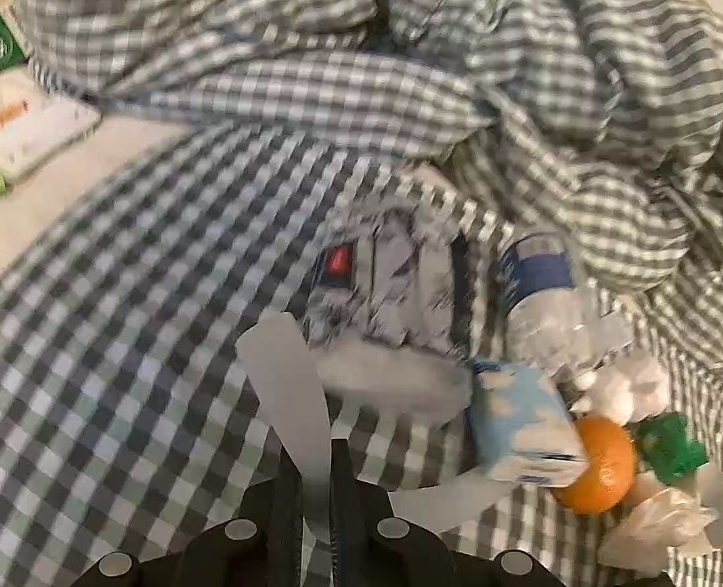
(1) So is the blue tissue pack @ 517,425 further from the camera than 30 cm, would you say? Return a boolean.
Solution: false
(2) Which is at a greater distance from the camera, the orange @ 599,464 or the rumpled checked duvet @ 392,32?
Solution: Farther: the rumpled checked duvet
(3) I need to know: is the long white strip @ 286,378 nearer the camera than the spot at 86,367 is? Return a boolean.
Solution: true
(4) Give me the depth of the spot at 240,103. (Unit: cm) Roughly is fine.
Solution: 28 cm from the camera.
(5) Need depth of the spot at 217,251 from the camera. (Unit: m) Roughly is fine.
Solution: It's 0.22 m away.
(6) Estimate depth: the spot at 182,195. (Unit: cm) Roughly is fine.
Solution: The depth is 23 cm.
